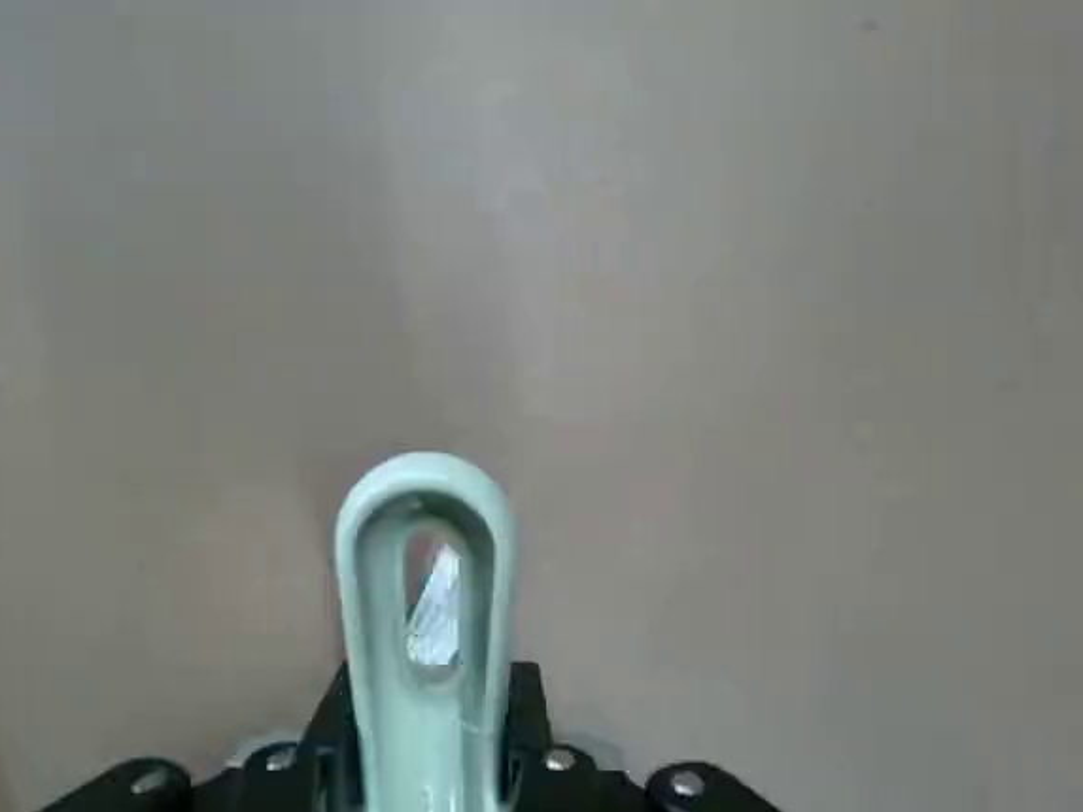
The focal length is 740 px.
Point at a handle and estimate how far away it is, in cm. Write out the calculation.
Position in the image: (429, 722)
Edges: (350, 679), (507, 679)
Apparent span = 507 − 350 = 157 px
Physical span ≈ 2.8 cm
Distance from the camera = focal length × physical span ÷ apparent span = 740 × 2.8 ÷ 157 = 13.2 cm
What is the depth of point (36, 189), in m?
0.216
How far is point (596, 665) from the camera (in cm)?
23.4
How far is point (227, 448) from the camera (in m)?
0.223
